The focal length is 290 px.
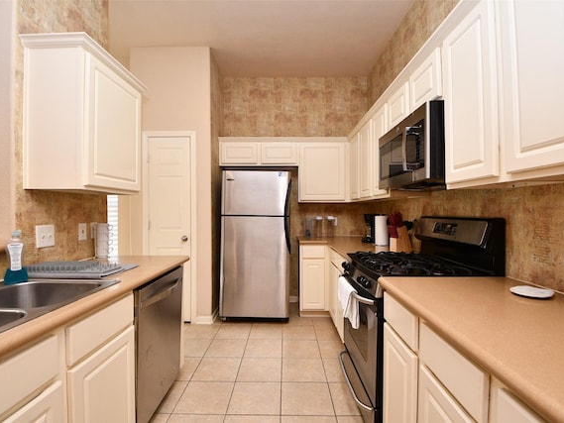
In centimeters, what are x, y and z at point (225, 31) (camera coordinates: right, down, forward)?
(-58, -183, 291)

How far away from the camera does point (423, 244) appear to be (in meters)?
2.13

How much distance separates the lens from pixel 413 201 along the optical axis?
8.25 ft

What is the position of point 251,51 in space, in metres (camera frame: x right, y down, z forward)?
(-0.35, -1.82, 3.26)

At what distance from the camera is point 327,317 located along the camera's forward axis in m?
3.33

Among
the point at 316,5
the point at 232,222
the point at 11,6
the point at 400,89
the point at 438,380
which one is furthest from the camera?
the point at 232,222

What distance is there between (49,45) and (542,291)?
8.17 feet

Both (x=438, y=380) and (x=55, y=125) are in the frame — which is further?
(x=55, y=125)

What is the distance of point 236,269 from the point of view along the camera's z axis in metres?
3.12

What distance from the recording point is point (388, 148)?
2058 mm

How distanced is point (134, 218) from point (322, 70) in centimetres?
293

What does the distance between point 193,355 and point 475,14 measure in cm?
290

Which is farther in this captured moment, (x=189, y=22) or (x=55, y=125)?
(x=189, y=22)

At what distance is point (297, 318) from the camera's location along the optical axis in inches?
131

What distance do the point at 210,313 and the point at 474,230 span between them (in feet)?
8.67

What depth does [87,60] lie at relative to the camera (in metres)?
1.49

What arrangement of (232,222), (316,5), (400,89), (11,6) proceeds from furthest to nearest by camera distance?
(232,222) → (316,5) → (400,89) → (11,6)

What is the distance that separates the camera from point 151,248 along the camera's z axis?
3175 mm

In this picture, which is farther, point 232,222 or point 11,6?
point 232,222

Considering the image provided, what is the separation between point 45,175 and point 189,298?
206cm

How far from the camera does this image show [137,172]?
6.61 feet

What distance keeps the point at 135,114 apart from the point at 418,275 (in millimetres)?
2055

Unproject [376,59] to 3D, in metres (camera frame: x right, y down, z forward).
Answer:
(1.13, -1.82, 3.45)
